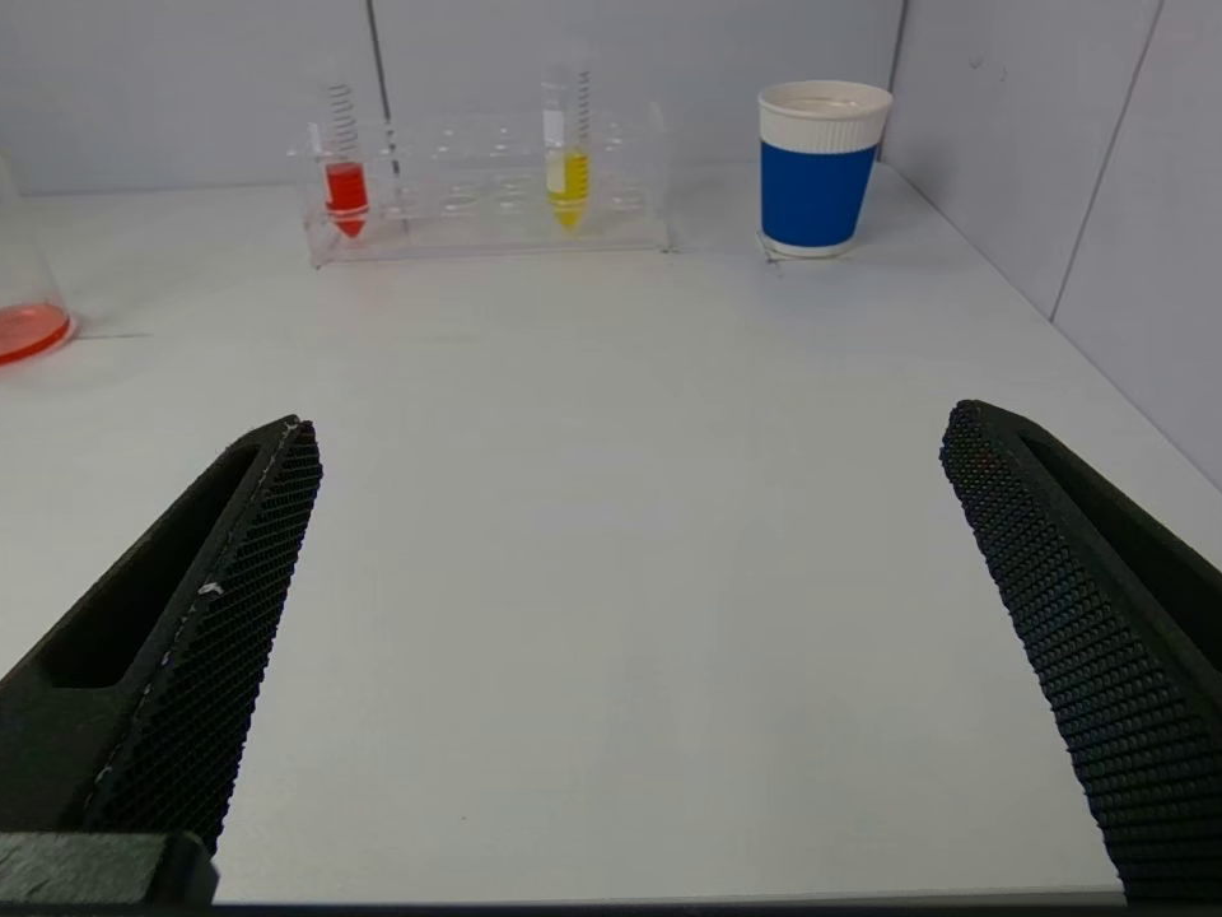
the blue-and-white cup @ (824, 116) overall length - 11.1 cm
measured depth of the blue-and-white cup @ (824, 116) - 46.4 cm
width (the blue-and-white cup @ (824, 116)) - 6.4 cm
